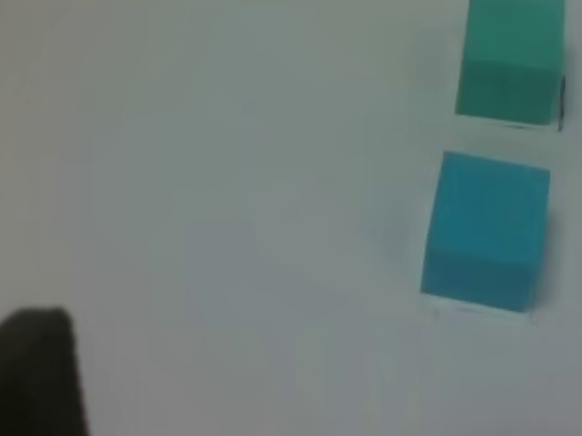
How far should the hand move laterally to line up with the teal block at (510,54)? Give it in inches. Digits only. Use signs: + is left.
-2.5
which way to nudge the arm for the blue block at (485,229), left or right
right
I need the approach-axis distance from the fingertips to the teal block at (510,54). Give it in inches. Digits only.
11.1
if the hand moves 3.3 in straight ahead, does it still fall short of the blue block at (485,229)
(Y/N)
Y.
